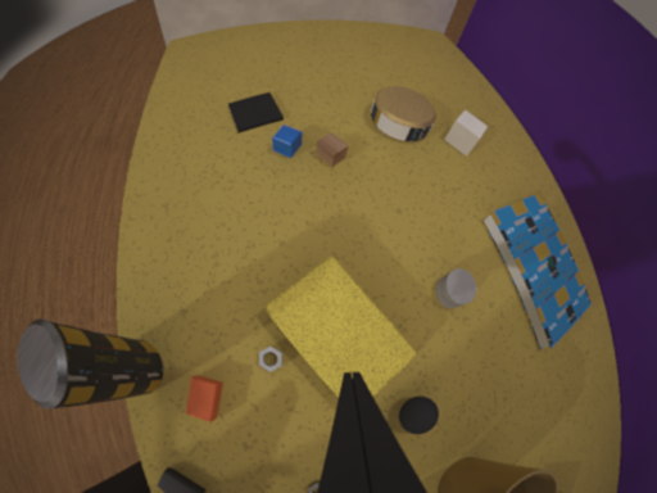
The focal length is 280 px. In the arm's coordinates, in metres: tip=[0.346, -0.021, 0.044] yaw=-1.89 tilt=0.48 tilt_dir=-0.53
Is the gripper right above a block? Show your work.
Block: at (204, 398)
Where the gripper would land: (336, 374)
Gap right in the image ≈ -0.107 m
Gap up in the image ≈ -0.026 m
Image right, in the arm's axes = (cos(yaw), sin(yaw)) = (cos(-1.89), sin(-1.89)) = (-0.314, -0.949)
Image up, in the arm's axes = (-sin(yaw), cos(yaw)) = (0.949, -0.314)
Move = gap right * image right + gap up * image up = -0.107 * (-0.314, -0.949) + (-0.026) * (0.949, -0.314) = (0.009, 0.110) m
New position = tip + move = (0.346, -0.021) + (0.009, 0.110) = (0.355, 0.089) m
Distance to move = sqrt(0.009^2 + 0.110^2) = 0.110 m
Lined up (within 0.02 m)? 0.110 >= 0.02, so no
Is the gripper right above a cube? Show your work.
Cube: at (286, 141)
Where the gripper would land: (336, 374)
Gap right in the image ≈ -0.047 m
Gap up in the image ≈ 0.230 m
Image right, in the arm's axes = (cos(yaw), sin(yaw)) = (cos(-1.89), sin(-1.89)) = (-0.314, -0.949)
Image up, in the arm's axes = (-sin(yaw), cos(yaw)) = (0.949, -0.314)
Move = gap right * image right + gap up * image up = -0.047 * (-0.314, -0.949) + 0.230 * (0.949, -0.314) = (0.233, -0.028) m
New position = tip + move = (0.346, -0.021) + (0.233, -0.028) = (0.579, -0.049) m
Distance to move = sqrt(0.233^2 + (-0.028)^2) = 0.235 m
Lined up (within 0.02 m)? 0.235 >= 0.02, so no
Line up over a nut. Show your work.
Nut: at (263, 362)
Where the gripper would land: (336, 374)
Gap right in the image ≈ -0.058 m
Gap up in the image ≈ 0.008 m
Image right, in the arm's axes = (cos(yaw), sin(yaw)) = (cos(-1.89), sin(-1.89)) = (-0.314, -0.949)
Image up, in the arm's axes = (-sin(yaw), cos(yaw)) = (0.949, -0.314)
Move = gap right * image right + gap up * image up = -0.058 * (-0.314, -0.949) + 0.008 * (0.949, -0.314) = (0.026, 0.053) m
New position = tip + move = (0.346, -0.021) + (0.026, 0.053) = (0.372, 0.032) m
Distance to move = sqrt(0.026^2 + 0.053^2) = 0.059 m
Lined up to begin with (within 0.02 m)? 0.059 >= 0.02, so no
